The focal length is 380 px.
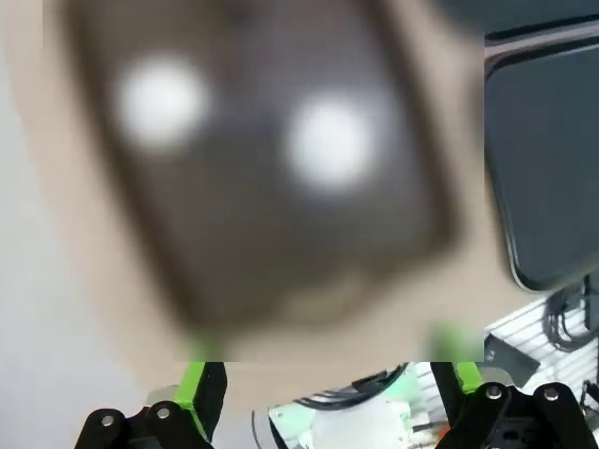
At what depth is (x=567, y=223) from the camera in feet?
1.20

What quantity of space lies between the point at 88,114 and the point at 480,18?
387 millimetres

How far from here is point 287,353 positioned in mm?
384

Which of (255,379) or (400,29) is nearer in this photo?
(400,29)

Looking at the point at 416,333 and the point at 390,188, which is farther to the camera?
the point at 416,333

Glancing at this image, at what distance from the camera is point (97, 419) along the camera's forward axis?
0.08 metres

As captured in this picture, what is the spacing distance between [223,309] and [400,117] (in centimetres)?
24.9

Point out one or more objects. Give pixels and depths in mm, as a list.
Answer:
- brown tray (234, 229): 348 mm

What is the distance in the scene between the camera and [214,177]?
336mm

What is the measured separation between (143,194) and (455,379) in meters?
0.31

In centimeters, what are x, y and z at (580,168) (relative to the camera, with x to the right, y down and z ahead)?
(31.7, -6.7, 35.1)

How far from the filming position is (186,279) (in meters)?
0.36

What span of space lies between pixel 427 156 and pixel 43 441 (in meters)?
0.64

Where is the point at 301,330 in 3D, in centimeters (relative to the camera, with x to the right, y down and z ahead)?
(0.1, 10.7, 37.7)

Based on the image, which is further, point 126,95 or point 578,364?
point 578,364

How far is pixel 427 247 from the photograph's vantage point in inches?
14.27

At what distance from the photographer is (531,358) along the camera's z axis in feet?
1.91

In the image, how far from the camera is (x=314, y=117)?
0.33 metres
